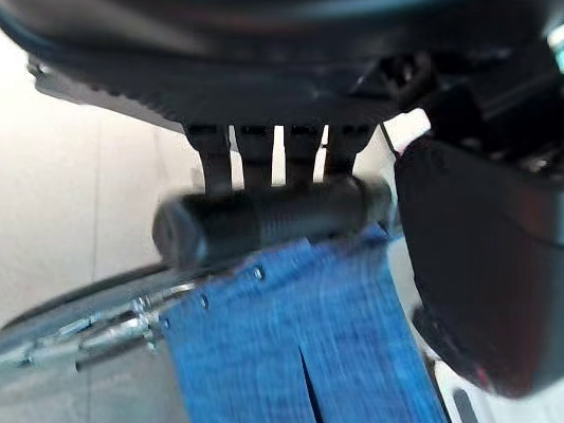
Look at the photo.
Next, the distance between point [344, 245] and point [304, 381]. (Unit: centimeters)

Around 9.9 centimeters, point to point.

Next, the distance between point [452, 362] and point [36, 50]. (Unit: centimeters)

Around 10.9 centimeters, point to point.

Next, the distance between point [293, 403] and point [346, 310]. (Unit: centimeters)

Around 8.6 centimeters, point to point.

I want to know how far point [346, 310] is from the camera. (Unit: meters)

Close to 0.191 meters.

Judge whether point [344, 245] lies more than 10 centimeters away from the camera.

yes

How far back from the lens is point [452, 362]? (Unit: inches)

Its depth is about 3.3 inches.

